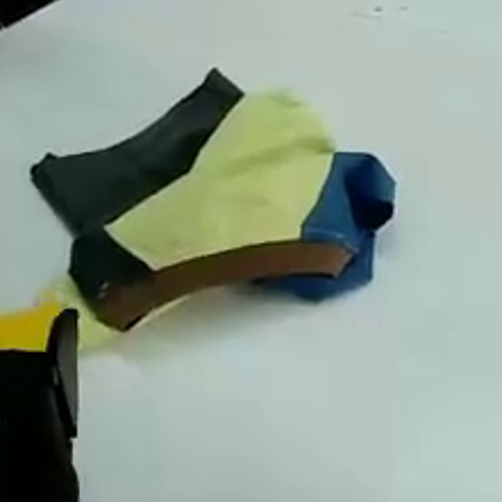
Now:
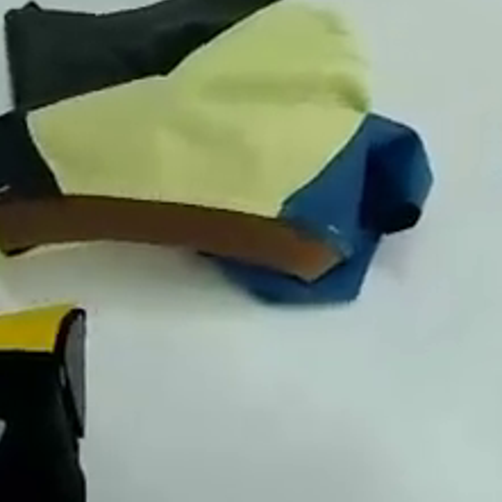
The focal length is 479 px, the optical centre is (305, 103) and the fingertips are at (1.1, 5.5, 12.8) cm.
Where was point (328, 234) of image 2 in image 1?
[337, 240]
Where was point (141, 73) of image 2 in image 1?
[172, 177]
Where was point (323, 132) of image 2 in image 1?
[310, 174]
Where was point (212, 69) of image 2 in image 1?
[219, 157]
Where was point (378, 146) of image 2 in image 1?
[349, 172]
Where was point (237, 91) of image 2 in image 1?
[243, 166]
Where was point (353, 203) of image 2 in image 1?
[347, 214]
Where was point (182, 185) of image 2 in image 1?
[233, 236]
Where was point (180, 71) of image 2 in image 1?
[199, 166]
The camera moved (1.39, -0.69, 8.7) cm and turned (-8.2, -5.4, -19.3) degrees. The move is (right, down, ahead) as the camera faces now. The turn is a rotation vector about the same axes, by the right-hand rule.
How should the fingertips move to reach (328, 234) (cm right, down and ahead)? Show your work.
In image 1: (337, 240)
Lens distortion: small
With the camera's turn undone = (337, 240) rotated by (8.2, 5.4, 19.3) degrees = (345, 180)
Shift in y = 180 - 234 = -54 px
Pixels from centre = 180 - 103 = 77 px
Depth = (focal length × move down - pixels from centre × move ahead) / shift = (479 × (-0.69) - 77 × 8.7) / (-54) = (-330.51 - 669.9) / (-54) = -1000.41 / (-54) = 18.5 cm
Right of the camera = (x - centre x) × depth / focal length = (328 - 305) × 18.5 / 479 = 0.9 cm
Down from the camera = (y - centre y) × depth / focal length = (234 - 103) × 18.5 / 479 = 5.1 cm
Offset = (right, down, depth) - fingertips = (0.9, 5.1, 18.5) - (1.1, 5.5, 12.8) = (-0.2, -0.4, 5.7) cm
Between the fingers? no
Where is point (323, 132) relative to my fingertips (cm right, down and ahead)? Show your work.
In image 1: (310, 174)
Lens distortion: small
With the camera's turn undone = (310, 174) rotated by (8.2, 5.4, 19.3) degrees = (342, 111)
Shift in y = 111 - 132 = -21 px
Pixels from centre = 111 - 103 = 8 px
Depth = (focal length × move down - pixels from centre × move ahead) / shift = (479 × (-0.69) - 8 × 8.7) / (-21) = (-330.51 - 69.6) / (-21) = -400.11 / (-21) = 19.1 cm
Right of the camera = (x - centre x) × depth / focal length = (323 - 305) × 19.1 / 479 = 0.7 cm
Down from the camera = (y - centre y) × depth / focal length = (132 - 103) × 19.1 / 479 = 1.2 cm
Offset = (right, down, depth) - fingertips = (0.7, 1.2, 19.1) - (1.1, 5.5, 12.8) = (-0.4, -4.3, 6.3) cm
Between the fingers? no
